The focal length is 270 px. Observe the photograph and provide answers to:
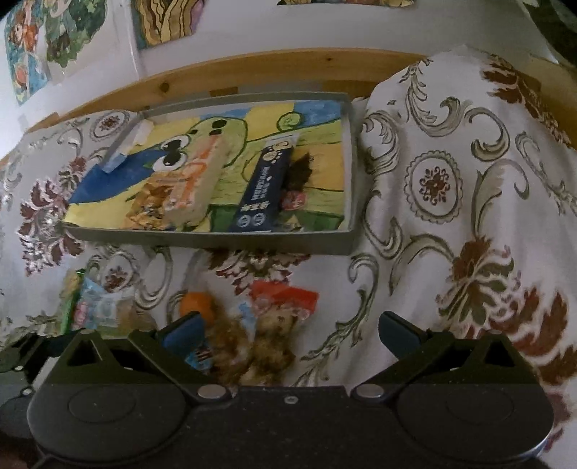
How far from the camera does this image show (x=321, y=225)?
0.814ft

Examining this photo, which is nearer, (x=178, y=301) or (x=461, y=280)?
(x=461, y=280)

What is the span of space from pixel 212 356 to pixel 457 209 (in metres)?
0.246

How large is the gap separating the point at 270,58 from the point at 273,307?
371 millimetres

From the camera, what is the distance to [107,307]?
0.702ft

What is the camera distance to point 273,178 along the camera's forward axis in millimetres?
266

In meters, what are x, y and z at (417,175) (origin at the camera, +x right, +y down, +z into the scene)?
(0.127, -0.074, 0.245)

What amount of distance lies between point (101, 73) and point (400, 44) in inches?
24.89

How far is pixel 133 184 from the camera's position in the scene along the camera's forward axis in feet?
1.070

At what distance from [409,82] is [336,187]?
0.169m

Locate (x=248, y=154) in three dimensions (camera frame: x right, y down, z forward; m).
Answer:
(-0.055, -0.120, 0.324)

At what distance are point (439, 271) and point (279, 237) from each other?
0.130 m

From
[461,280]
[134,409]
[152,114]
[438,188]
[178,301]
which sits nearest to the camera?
[134,409]

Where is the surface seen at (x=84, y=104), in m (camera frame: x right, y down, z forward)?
(-0.457, -0.319, 0.396)

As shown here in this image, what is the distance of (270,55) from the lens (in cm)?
34.4

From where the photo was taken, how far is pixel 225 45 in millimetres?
382

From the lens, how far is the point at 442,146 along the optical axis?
22.7 centimetres

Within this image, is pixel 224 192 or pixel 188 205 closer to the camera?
pixel 188 205

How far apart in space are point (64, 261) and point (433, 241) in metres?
0.455

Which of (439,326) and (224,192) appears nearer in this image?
(439,326)

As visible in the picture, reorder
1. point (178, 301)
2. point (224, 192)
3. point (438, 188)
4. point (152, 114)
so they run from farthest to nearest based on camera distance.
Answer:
point (152, 114) → point (224, 192) → point (178, 301) → point (438, 188)

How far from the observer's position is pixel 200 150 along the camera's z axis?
294 millimetres

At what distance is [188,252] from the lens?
257mm
